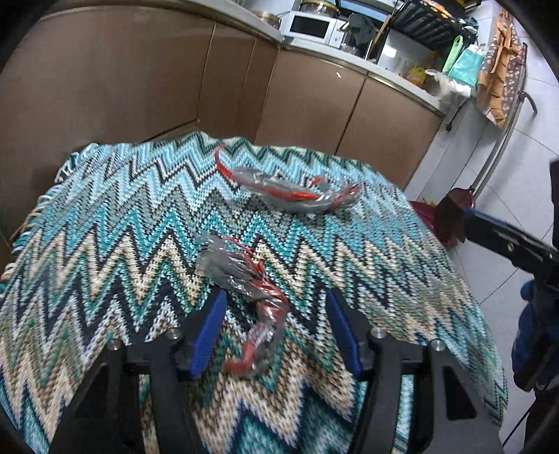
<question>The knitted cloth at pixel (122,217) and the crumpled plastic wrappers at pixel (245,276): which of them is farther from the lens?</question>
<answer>knitted cloth</answer>
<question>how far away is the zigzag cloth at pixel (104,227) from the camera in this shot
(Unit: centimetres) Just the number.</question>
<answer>15.5</answer>
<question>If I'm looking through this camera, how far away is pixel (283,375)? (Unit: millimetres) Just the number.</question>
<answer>119</answer>
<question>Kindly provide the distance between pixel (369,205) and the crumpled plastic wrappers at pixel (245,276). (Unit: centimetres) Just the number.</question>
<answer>24.8</answer>
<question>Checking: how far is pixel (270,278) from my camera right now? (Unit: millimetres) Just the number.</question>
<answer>173</answer>
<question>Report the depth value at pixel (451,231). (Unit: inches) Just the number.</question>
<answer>23.3</answer>
